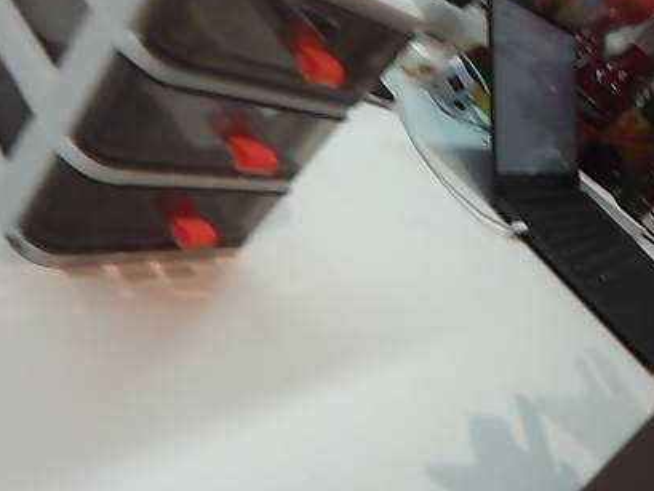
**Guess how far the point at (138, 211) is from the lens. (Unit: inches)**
12.4 in

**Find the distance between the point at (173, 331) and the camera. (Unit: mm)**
320 mm

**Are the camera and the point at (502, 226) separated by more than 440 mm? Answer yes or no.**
yes

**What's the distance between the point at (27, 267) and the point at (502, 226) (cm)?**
49.7 cm

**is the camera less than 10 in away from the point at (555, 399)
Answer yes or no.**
no

